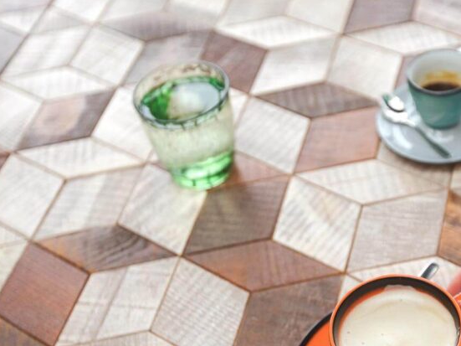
**Question:** From where this photo was taken, how far away is the teal espresso cup seen at (443, 85)? Use a full sentence.
**Answer:** From the viewpoint of this photo, the teal espresso cup seen at (443, 85) is 0.831 m away.

**Question:** How long is the green drinking glass seen at (190, 121) physically? Use a full sentence.
**Answer:** The longest measurement of the green drinking glass seen at (190, 121) is around 0.111 m.

**Question:** What's the distance between the teal espresso cup seen at (443, 85) and the green drinking glass seen at (190, 121)? Use a full sentence.
**Answer:** As the crow flies, the teal espresso cup seen at (443, 85) to the green drinking glass seen at (190, 121) is 0.227 m.

**Question:** Width of the green drinking glass seen at (190, 121) please. Use a full sentence.
**Answer:** The green drinking glass seen at (190, 121) is approximately 0.076 m in width.

**Question:** what is distance of the green drinking glass seen at (190, 121) to the camera
Use a full sentence.
**Answer:** In this image, the depth of the green drinking glass seen at (190, 121) is roughly 0.778 m.

**Question:** How far away does the white saucer seen at (453, 138) sit from the point where this was shot? Use a full sentence.
**Answer:** In this image, the depth of the white saucer seen at (453, 138) is roughly 0.827 m.

